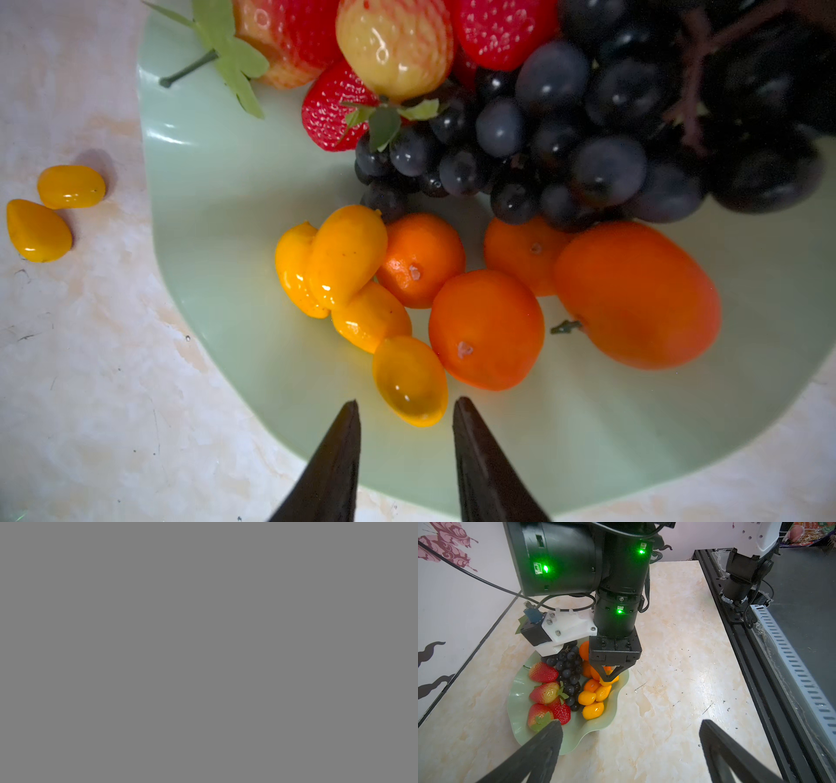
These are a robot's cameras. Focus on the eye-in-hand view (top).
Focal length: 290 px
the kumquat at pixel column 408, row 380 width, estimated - 2.3 centimetres
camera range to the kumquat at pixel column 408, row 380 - 10.0 centimetres
